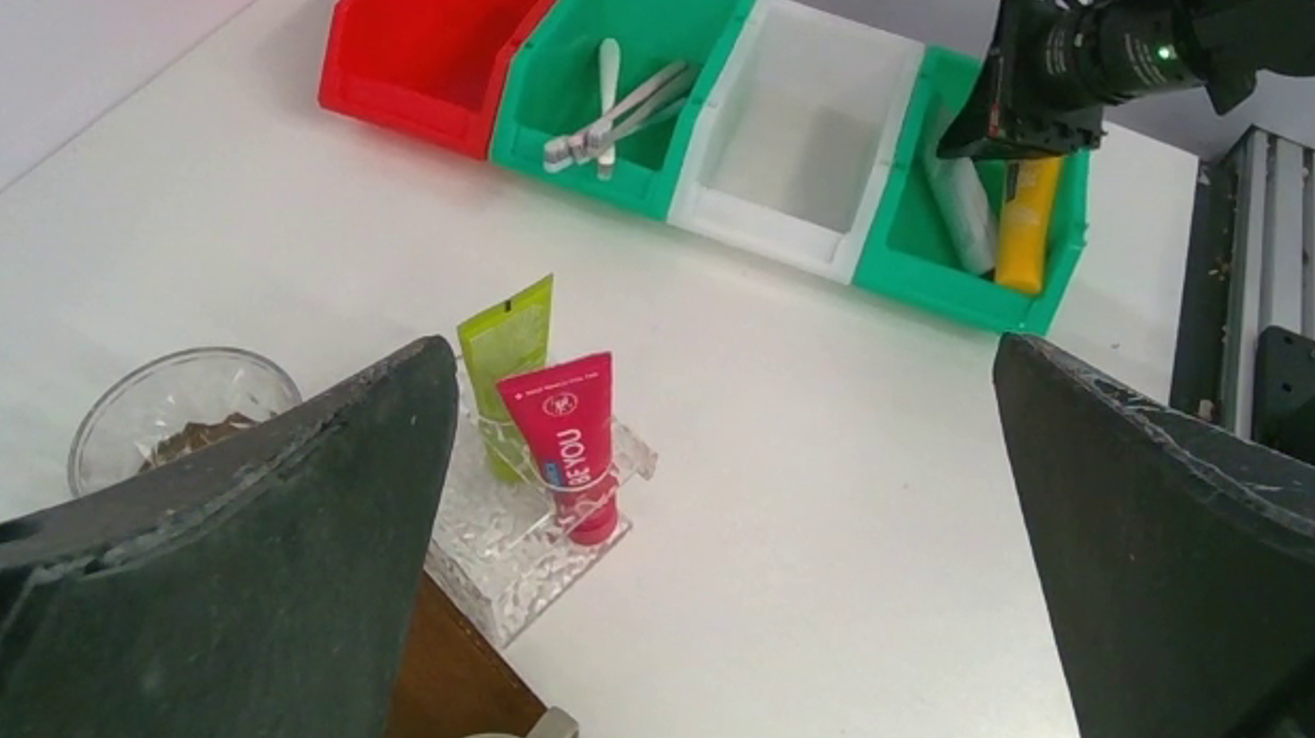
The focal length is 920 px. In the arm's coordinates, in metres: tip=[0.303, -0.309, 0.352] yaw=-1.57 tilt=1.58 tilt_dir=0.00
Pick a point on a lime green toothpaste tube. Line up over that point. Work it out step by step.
Lime green toothpaste tube: at (503, 337)
Spot straight below the gripper: below the picture
Gap right in the picture ≈ -0.071 m
Gap up in the picture ≈ 0.133 m
Picture right, in the arm's axes = (cos(yaw), sin(yaw)) = (cos(-1.57), sin(-1.57)) = (0.001, -1.000)
Picture up, in the arm's axes = (-sin(yaw), cos(yaw)) = (1.000, 0.001)
Move = gap right * picture right + gap up * picture up = -0.071 * (0.001, -1.000) + 0.133 * (1.000, 0.001) = (0.133, 0.071) m
New position = tip + move = (0.303, -0.309) + (0.133, 0.071) = (0.436, -0.238) m
Distance to move = sqrt(0.133^2 + 0.071^2) = 0.151 m
Lined up before the move (within 0.02 m)? 0.151 >= 0.02, so no
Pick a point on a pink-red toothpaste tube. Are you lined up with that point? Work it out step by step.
Pink-red toothpaste tube: at (560, 396)
Spot straight below the gripper: below the picture
Gap right in the picture ≈ -0.044 m
Gap up in the picture ≈ 0.106 m
Picture right, in the arm's axes = (cos(yaw), sin(yaw)) = (cos(-1.57), sin(-1.57)) = (0.001, -1.000)
Picture up, in the arm's axes = (-sin(yaw), cos(yaw)) = (1.000, 0.001)
Move = gap right * picture right + gap up * picture up = -0.044 * (0.001, -1.000) + 0.106 * (1.000, 0.001) = (0.106, 0.044) m
New position = tip + move = (0.303, -0.309) + (0.106, 0.044) = (0.409, -0.265) m
Distance to move = sqrt(0.106^2 + 0.044^2) = 0.115 m
Lined up (within 0.02 m)? 0.115 >= 0.02, so no
